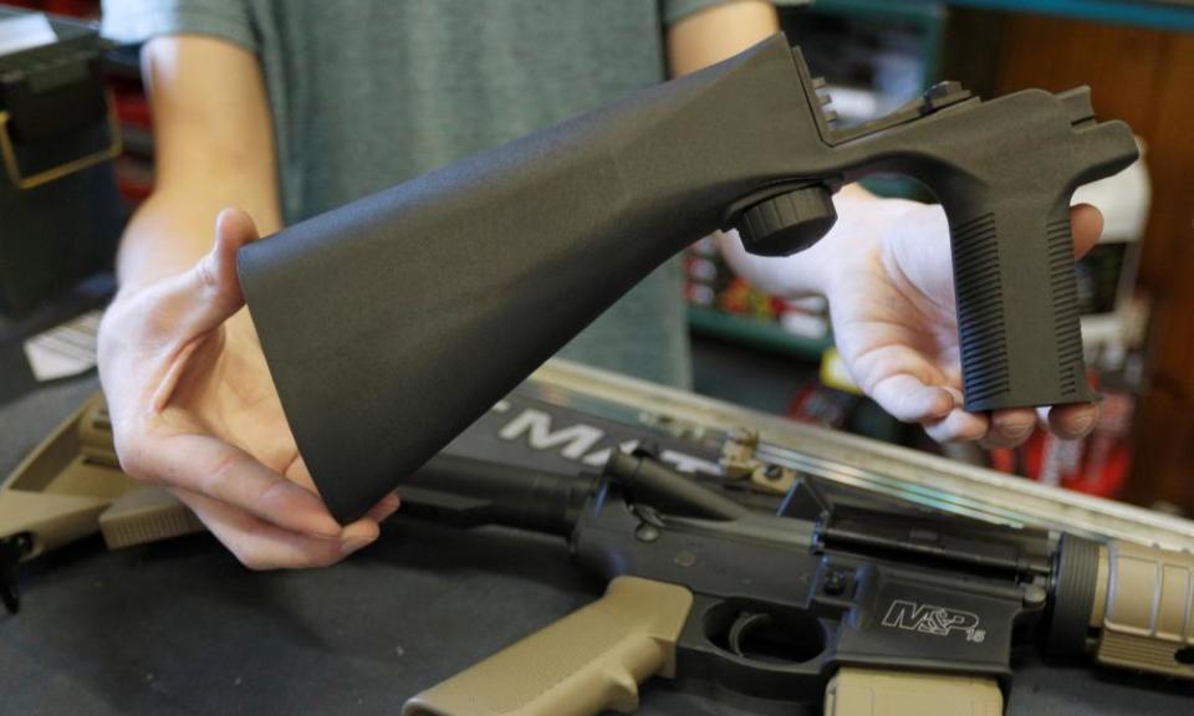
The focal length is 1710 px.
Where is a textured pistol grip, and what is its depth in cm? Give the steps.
Location: (1018, 310)
Endpoints: (1008, 208), (1027, 404)
Span in the image = √((1027 − 1008)² + (404 − 208)²) = 197 px
True span ≈ 8.0 cm
Depth = focal length × true span / span in the image = 1710 × 8.0 / 197 = 69.4 cm
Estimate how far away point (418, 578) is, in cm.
82.5
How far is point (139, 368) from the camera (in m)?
0.746
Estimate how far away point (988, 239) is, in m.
0.690
